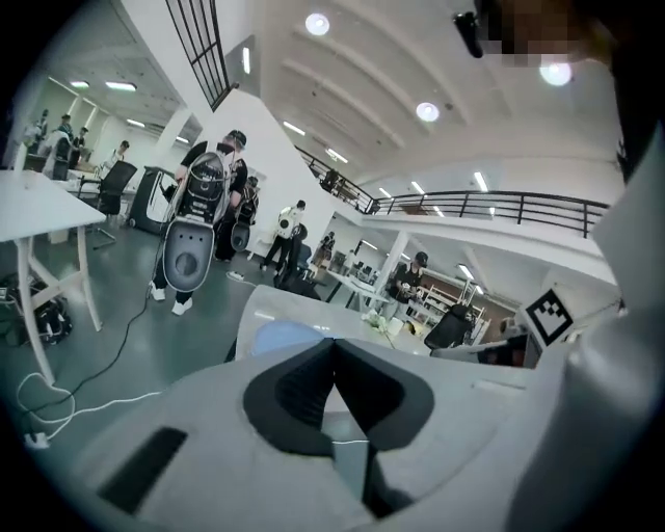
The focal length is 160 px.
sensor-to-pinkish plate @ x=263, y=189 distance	not visible
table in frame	Y
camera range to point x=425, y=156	4.37m
